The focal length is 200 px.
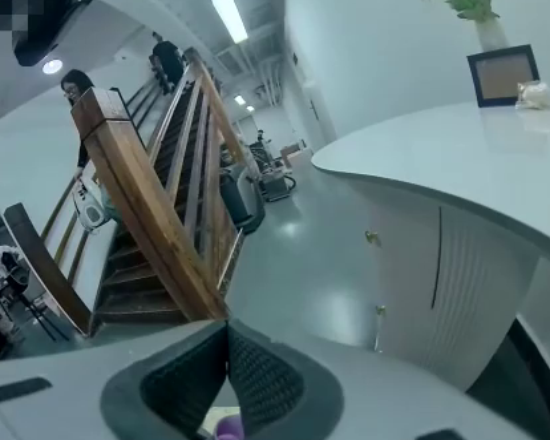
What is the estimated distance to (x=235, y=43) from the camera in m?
2.264

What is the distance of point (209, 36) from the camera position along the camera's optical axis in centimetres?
208.8

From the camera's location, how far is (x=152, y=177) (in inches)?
26.92

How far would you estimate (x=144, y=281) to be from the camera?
1.267 m

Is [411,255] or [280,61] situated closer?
[411,255]

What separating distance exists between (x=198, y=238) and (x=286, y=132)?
4516 mm

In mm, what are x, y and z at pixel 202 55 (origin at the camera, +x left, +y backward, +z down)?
(914, -2275, -2380)

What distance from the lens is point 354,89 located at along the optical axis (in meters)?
1.393

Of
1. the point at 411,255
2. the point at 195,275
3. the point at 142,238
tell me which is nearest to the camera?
the point at 411,255

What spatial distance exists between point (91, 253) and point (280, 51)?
4.179 m

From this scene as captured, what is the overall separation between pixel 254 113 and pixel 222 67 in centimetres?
194.0

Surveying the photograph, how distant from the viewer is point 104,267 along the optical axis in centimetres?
144.8

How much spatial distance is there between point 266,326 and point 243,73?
444.2 centimetres

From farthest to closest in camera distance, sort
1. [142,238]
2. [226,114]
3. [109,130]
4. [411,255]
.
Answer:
[226,114] → [142,238] → [109,130] → [411,255]

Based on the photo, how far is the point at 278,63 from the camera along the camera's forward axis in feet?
11.366

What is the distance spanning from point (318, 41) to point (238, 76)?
2.767 meters

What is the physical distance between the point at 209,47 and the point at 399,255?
3457mm

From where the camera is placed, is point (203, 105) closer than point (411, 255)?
No

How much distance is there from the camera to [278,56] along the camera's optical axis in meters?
3.156

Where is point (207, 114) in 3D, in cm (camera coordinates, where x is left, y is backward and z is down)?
(73.9, -209.8, -123.8)

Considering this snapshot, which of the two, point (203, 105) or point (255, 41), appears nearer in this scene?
point (203, 105)

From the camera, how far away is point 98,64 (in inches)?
75.21

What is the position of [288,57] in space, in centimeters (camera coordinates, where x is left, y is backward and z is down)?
(-33.7, -278.3, -258.8)
